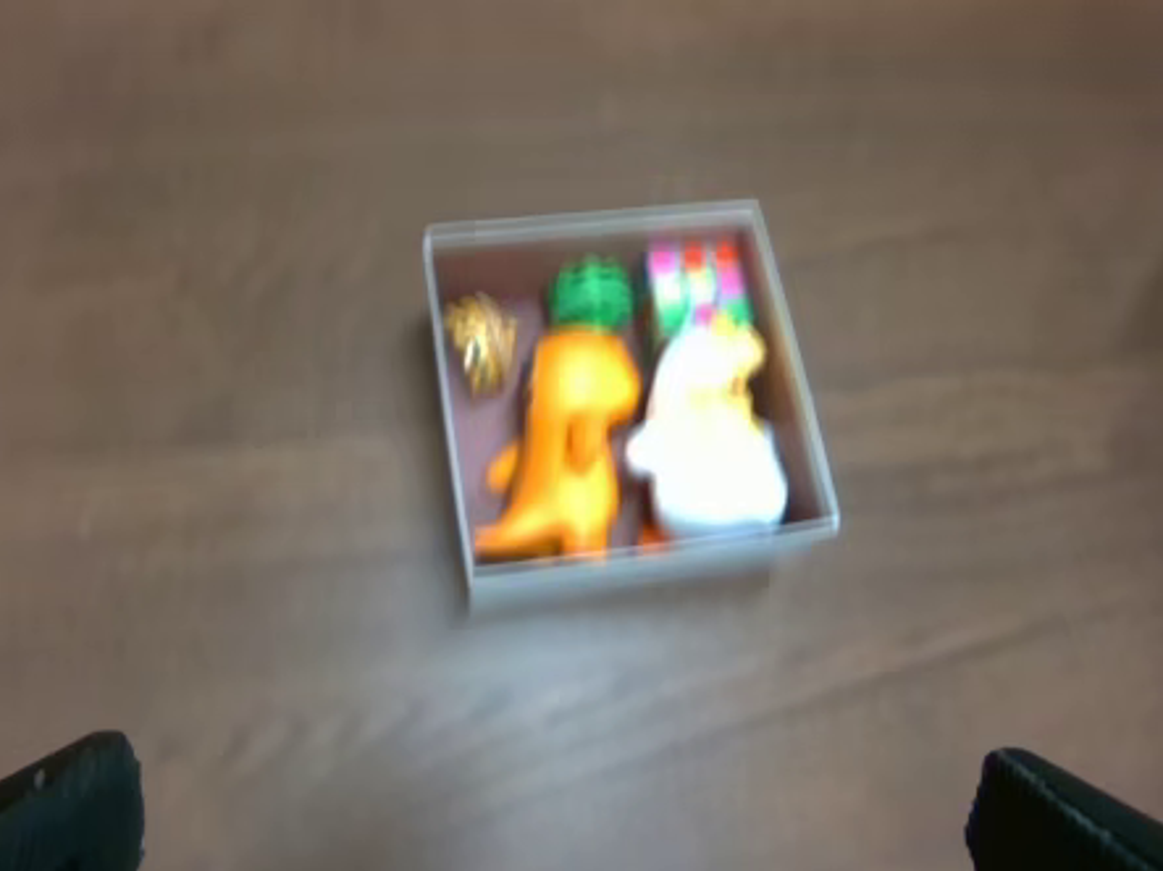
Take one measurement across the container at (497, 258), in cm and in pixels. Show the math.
Real span ≈ 21.1 cm
Edge pixels: (445, 418), (802, 374)
Span in the image = √((802 − 445)² + (418 − 374)²) = 360 px
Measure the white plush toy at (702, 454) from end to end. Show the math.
Real span ≈ 11.4 cm
Edge pixels: (682, 332), (716, 534)
Span in the image = √((716 − 682)² + (534 − 332)²) = 205 px
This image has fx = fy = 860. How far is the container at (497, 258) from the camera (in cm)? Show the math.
Depth = focal length × real span / span in the image = 860 × 21.1 / 360 = 50.4 cm
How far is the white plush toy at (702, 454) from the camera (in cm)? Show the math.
Depth = focal length × real span / span in the image = 860 × 11.4 / 205 = 47.8 cm
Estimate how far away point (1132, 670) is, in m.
0.522
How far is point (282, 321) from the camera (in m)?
0.530
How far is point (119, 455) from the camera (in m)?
0.495
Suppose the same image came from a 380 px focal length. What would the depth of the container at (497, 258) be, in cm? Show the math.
Depth = focal length × real span / span in the image = 380 × 21.1 / 360 = 22.3 cm
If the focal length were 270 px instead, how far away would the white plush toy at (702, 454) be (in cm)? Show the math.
Depth = focal length × real span / span in the image = 270 × 11.4 / 205 = 15.0 cm
